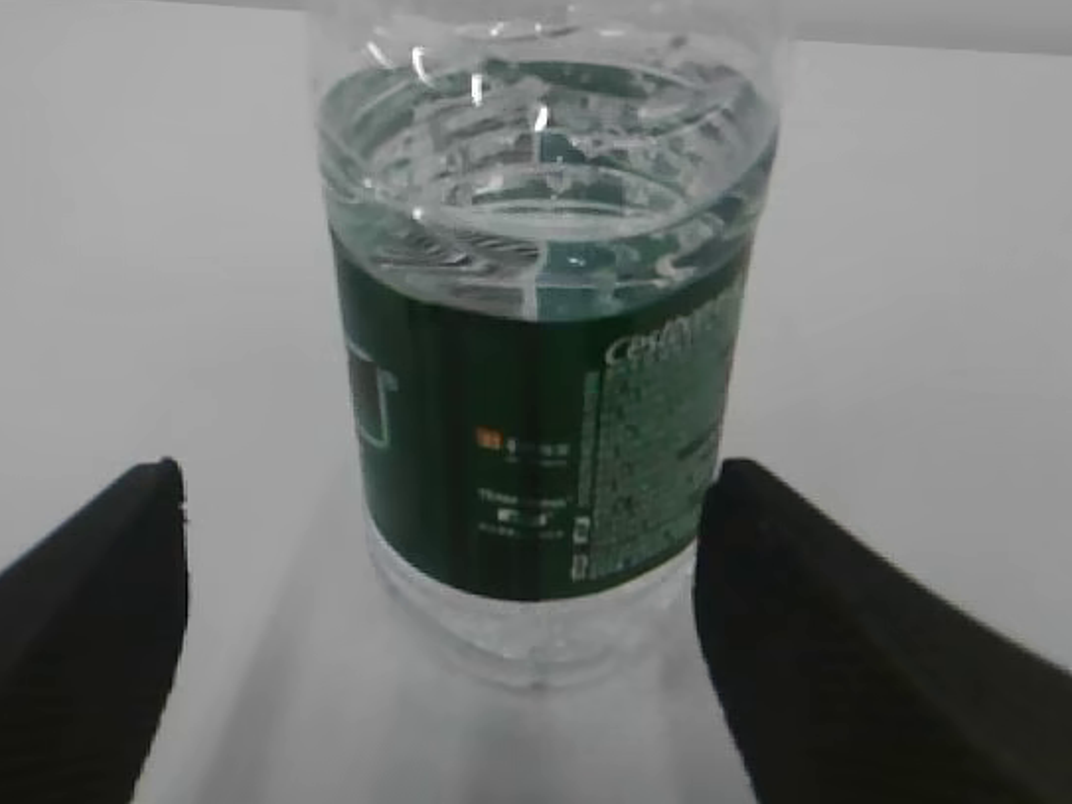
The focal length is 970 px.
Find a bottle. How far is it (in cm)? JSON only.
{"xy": [494, 279], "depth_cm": 11.3}
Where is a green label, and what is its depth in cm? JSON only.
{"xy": [539, 457], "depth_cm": 12.6}
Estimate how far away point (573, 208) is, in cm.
11.3
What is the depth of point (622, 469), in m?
0.130
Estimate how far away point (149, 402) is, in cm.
22.1
